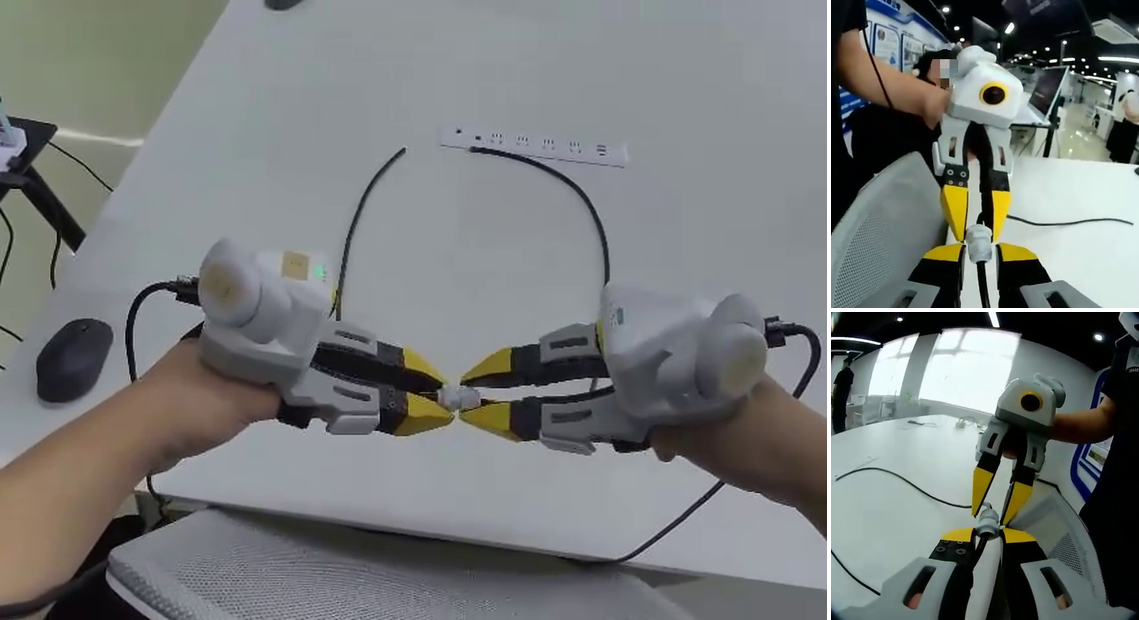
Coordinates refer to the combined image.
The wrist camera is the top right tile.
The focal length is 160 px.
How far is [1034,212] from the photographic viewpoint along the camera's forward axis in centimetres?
38.0

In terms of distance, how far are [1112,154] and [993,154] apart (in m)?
3.754

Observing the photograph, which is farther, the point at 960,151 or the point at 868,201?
the point at 868,201

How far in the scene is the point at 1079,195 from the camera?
44.6cm

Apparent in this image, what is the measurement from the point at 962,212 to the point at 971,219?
24.0 cm

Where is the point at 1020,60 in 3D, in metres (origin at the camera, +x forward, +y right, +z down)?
(5.112, 1.321, -3.411)

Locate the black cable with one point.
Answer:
(988, 301)

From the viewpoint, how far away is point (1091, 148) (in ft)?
9.520

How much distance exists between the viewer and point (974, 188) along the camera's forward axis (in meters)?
0.457

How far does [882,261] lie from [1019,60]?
626.8 centimetres

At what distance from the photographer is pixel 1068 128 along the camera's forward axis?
3879mm

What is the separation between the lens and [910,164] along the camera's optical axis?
0.984 feet

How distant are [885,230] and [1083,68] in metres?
6.910

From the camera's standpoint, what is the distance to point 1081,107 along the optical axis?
449.2 centimetres

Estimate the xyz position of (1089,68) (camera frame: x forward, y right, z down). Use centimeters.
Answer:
(452.0, 396.3, -324.3)

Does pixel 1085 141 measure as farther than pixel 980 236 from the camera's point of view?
Yes

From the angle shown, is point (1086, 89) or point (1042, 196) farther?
point (1086, 89)

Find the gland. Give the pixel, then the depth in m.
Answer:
(980, 244), 0.108 m

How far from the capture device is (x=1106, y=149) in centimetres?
297.0
